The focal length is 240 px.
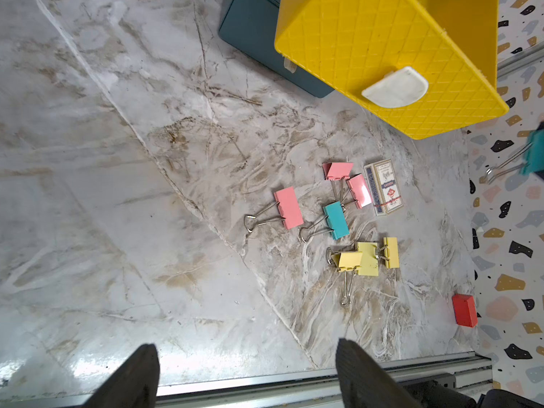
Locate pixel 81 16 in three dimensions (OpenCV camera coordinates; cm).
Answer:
(-18.7, -17.2, 23.0)

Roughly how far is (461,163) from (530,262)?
268 mm

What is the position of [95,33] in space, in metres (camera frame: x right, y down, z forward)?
(-0.177, -0.160, 0.235)

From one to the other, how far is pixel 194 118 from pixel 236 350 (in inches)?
10.19

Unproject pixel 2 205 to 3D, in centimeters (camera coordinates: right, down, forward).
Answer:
(-21.9, 0.0, 17.7)

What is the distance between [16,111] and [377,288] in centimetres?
51.2

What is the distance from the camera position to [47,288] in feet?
0.606

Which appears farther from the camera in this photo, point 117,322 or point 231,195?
point 231,195

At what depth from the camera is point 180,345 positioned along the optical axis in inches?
9.40

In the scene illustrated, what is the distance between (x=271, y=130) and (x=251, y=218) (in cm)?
12.2

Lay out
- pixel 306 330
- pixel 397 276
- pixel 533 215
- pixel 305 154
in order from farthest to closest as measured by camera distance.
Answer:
pixel 533 215, pixel 397 276, pixel 305 154, pixel 306 330

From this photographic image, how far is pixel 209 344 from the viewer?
0.256 meters

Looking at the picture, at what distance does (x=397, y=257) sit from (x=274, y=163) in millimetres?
292

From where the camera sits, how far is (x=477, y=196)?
0.757 m

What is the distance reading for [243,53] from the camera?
33.7cm

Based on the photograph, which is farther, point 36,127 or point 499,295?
point 499,295

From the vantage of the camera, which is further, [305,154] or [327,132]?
[327,132]

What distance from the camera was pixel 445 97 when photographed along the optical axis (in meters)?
0.199

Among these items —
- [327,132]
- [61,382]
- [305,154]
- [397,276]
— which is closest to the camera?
[61,382]

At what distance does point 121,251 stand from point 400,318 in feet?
1.547

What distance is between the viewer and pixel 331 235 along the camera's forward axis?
1.270ft

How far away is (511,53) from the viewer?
73.6cm

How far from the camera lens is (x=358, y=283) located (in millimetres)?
409
